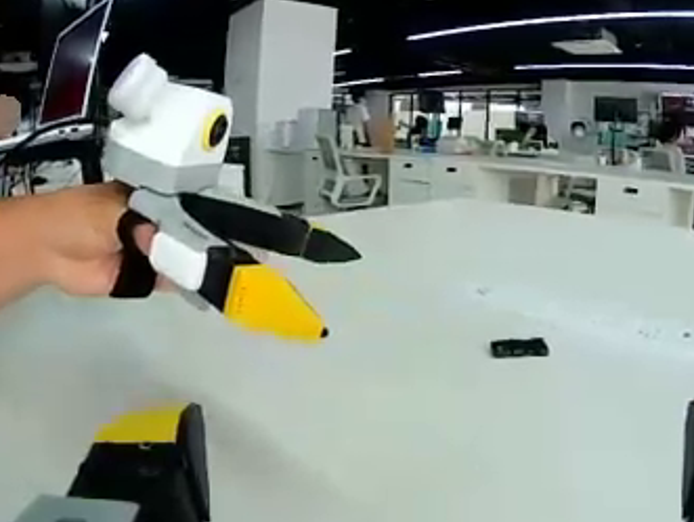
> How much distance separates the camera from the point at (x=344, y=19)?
504.5 centimeters.
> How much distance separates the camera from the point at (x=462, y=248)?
59.6 centimeters.
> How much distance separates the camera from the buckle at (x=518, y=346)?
30.1 centimeters.
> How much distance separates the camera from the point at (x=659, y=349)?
27.3 centimeters.
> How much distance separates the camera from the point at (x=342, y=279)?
47.8 centimeters.
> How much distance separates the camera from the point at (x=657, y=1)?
297.5 centimeters.
